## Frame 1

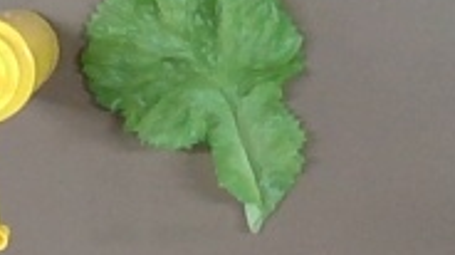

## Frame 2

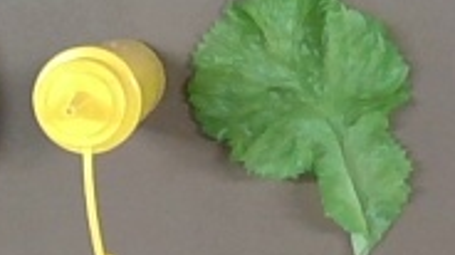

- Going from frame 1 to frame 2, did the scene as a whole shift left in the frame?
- No
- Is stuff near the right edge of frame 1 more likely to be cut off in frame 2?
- Yes
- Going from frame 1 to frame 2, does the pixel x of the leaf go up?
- Yes
